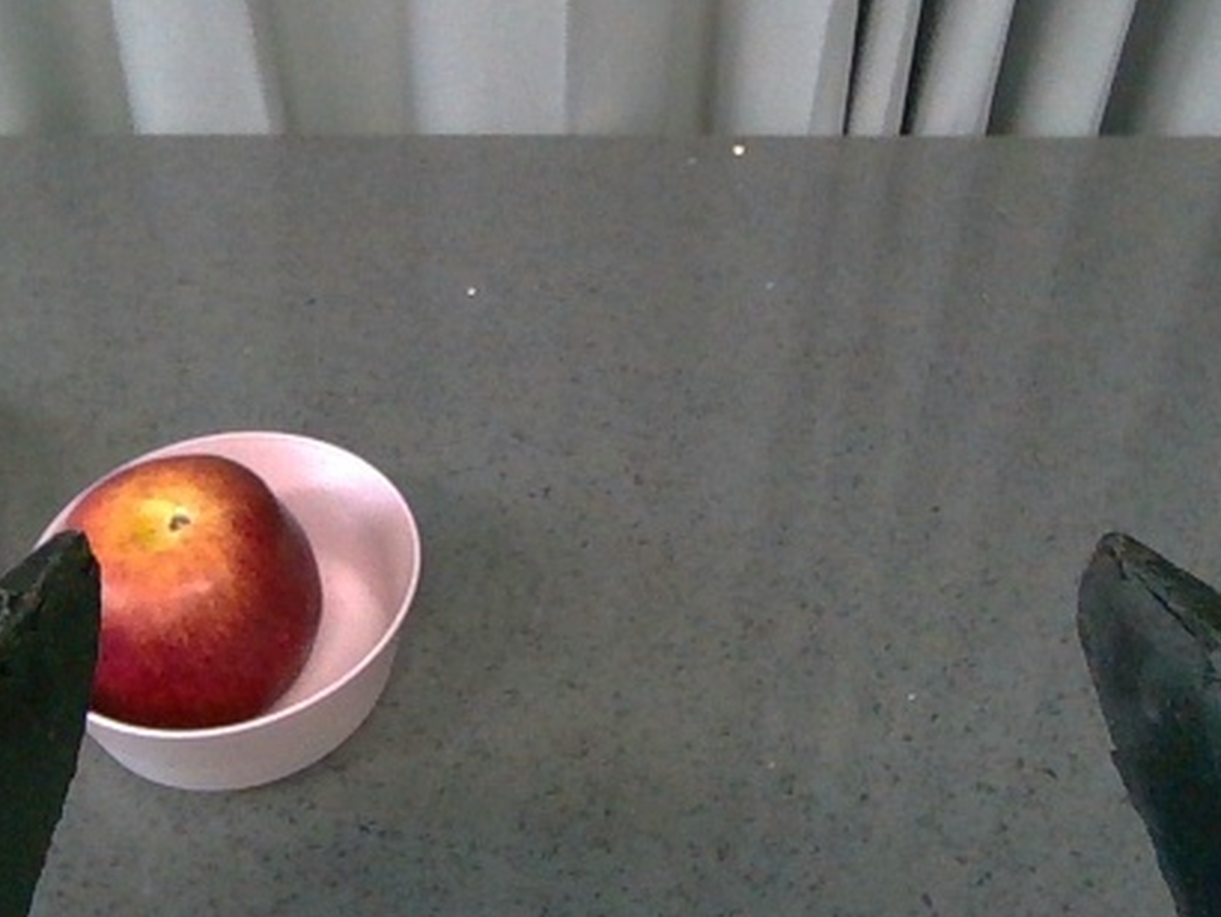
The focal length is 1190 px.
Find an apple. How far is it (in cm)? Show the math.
Pixel: (209, 570)
Edges: (179, 457), (219, 724)
Apparent size = √((219 - 179)² + (724 - 457)²) = 270 px
True size ≈ 7.8 cm
Distance = focal length · true size / apparent size = 1190 · 7.8 / 270 = 34.4 cm
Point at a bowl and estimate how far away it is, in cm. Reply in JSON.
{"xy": [355, 522], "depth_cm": 40.3}
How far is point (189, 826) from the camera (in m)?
0.336
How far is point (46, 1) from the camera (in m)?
0.698
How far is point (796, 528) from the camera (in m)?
0.435
